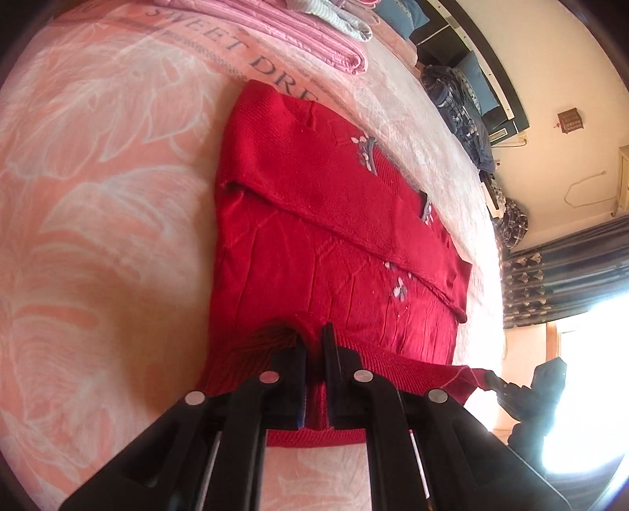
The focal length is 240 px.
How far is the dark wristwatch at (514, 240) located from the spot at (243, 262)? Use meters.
I'd need a view that shows the dark wristwatch, and this one doesn't.

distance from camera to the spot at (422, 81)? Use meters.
0.840 m

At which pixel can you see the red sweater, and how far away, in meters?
(334, 244), 0.233 m

